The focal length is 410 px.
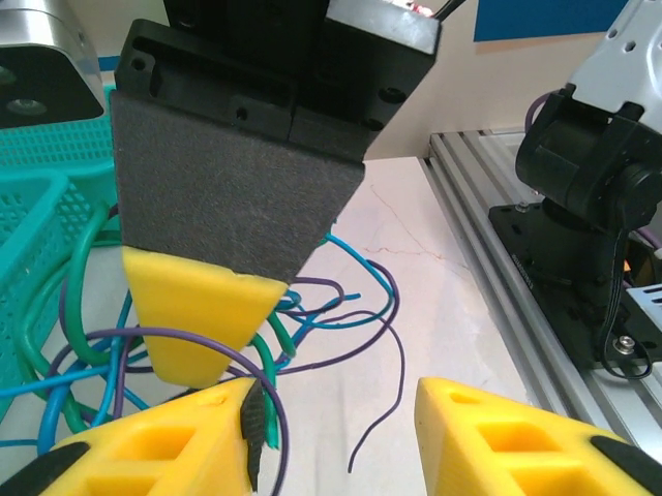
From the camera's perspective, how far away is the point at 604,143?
25.3 centimetres

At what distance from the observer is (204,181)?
3.50 inches

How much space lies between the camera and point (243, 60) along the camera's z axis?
0.097 metres

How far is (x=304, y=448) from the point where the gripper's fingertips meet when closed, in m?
0.188

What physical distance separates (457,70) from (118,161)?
563 millimetres

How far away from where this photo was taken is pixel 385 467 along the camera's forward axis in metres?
0.244

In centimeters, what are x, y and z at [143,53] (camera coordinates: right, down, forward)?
(-4.4, -4.5, 9.3)

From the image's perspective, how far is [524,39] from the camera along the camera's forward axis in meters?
0.531

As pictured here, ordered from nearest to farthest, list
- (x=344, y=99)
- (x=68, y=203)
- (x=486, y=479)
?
1. (x=486, y=479)
2. (x=344, y=99)
3. (x=68, y=203)

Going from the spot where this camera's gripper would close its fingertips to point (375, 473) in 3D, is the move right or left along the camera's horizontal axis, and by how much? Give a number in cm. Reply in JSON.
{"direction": "right", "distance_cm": 2.5}

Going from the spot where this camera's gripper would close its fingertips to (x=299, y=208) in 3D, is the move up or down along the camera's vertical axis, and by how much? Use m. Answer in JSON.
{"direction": "up", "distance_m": 0.044}

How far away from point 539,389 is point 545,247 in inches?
4.57

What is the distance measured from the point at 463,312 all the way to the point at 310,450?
0.536ft

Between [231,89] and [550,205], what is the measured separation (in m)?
0.293

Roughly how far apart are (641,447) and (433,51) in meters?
0.281

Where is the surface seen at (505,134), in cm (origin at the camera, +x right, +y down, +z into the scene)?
(25.2, -16.3, 58.6)

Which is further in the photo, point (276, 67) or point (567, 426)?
point (276, 67)

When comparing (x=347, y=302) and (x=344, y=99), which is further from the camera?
(x=347, y=302)

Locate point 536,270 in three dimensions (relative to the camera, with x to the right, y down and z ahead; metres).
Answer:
(0.178, 0.020, 0.351)

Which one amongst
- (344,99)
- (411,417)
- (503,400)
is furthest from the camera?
(411,417)

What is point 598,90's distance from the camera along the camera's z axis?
26.4 cm

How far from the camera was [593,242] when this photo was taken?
0.303 metres

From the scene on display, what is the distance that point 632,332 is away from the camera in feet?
0.984

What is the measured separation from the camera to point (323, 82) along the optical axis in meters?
0.095

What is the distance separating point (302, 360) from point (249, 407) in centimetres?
23.1

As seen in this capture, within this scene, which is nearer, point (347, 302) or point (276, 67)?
point (276, 67)

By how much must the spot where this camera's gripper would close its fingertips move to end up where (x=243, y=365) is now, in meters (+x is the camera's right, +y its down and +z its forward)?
(-0.022, -0.007, 0.002)
